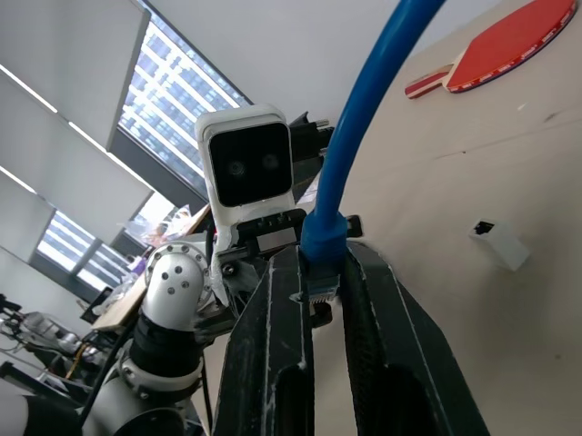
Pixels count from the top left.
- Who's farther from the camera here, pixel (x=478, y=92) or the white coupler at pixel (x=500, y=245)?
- Pixel (x=478, y=92)
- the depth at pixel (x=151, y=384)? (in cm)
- 27.9 cm
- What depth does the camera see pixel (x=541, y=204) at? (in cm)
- 24.4 cm
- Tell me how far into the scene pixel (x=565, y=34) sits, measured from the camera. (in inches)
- 14.3 in
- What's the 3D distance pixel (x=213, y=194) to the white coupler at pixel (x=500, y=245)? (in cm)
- 18.0 cm
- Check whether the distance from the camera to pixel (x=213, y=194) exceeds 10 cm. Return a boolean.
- True
